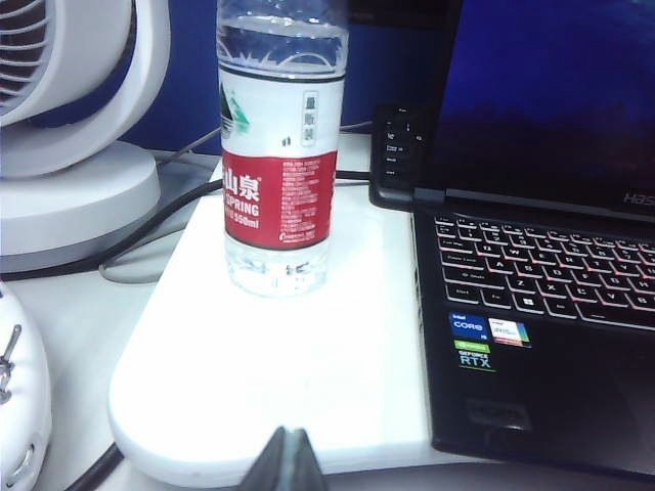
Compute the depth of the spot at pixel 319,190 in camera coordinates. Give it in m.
Its depth is about 0.252 metres.
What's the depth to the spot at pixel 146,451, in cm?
That's 18.7 centimetres.
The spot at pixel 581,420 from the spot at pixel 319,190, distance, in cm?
Approximately 16.4 centimetres.
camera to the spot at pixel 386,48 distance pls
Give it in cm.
Maybe 53.1 centimetres.
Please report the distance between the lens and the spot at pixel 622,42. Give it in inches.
Looks like 12.5 inches.
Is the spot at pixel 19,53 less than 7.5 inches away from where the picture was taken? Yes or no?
no
